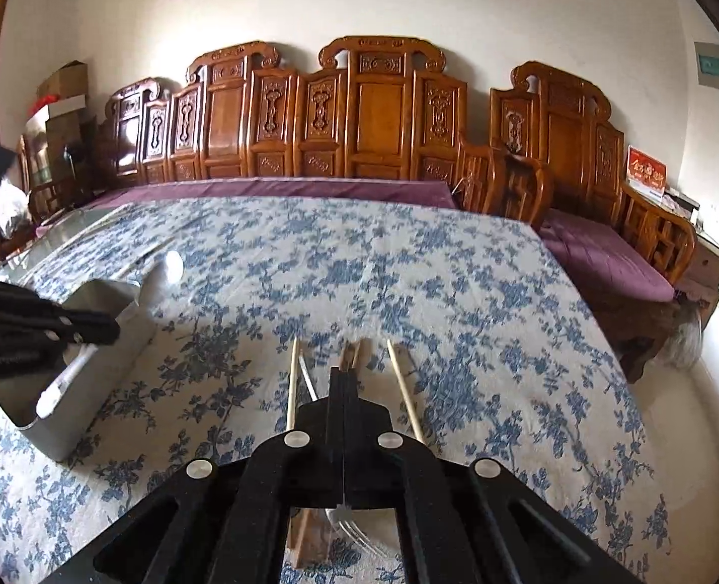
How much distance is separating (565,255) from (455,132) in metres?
0.69

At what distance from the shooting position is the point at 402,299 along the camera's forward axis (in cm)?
35.5

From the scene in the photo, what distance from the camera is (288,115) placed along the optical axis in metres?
1.14

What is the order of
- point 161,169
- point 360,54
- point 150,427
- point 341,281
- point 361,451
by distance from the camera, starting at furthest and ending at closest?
point 161,169
point 360,54
point 341,281
point 150,427
point 361,451

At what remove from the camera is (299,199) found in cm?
63.6

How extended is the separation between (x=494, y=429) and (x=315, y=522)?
0.15m

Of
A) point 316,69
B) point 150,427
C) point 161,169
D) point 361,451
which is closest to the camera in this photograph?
point 361,451

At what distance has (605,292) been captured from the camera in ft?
2.12

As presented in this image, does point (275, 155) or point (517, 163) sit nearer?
point (517, 163)

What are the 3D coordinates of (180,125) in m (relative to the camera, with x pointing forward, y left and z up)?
(1.198, 0.880, 0.848)

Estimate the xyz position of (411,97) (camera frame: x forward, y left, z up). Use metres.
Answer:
(1.046, -0.215, 0.770)

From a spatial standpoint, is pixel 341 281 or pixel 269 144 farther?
pixel 269 144

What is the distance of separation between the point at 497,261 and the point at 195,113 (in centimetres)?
148.3

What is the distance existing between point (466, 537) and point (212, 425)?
0.729 ft

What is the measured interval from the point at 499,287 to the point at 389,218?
251 millimetres

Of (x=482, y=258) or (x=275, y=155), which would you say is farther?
(x=275, y=155)

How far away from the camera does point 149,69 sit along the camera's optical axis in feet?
3.55

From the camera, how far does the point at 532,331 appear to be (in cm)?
31.6

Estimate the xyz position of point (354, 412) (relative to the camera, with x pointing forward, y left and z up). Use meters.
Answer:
(0.098, 0.001, -0.040)

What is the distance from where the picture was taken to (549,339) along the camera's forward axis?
0.998 feet

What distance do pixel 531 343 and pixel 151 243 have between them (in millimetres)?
612

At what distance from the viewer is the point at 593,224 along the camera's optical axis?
38.64 inches

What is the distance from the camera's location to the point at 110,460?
0.16 metres
